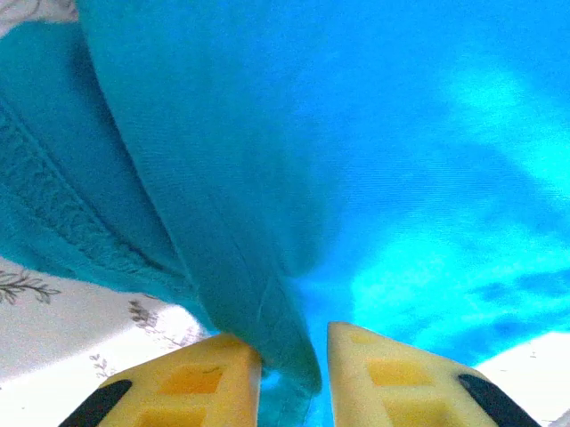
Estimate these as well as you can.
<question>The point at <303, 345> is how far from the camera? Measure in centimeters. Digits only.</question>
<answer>9.2</answer>
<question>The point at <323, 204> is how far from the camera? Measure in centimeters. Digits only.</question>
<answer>10.6</answer>
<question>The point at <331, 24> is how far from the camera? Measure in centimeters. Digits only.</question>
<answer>8.6</answer>
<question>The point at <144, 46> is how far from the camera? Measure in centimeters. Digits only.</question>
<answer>7.3</answer>
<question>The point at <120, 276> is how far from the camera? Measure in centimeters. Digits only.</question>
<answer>8.9</answer>
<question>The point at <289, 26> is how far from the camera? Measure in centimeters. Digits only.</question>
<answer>8.3</answer>
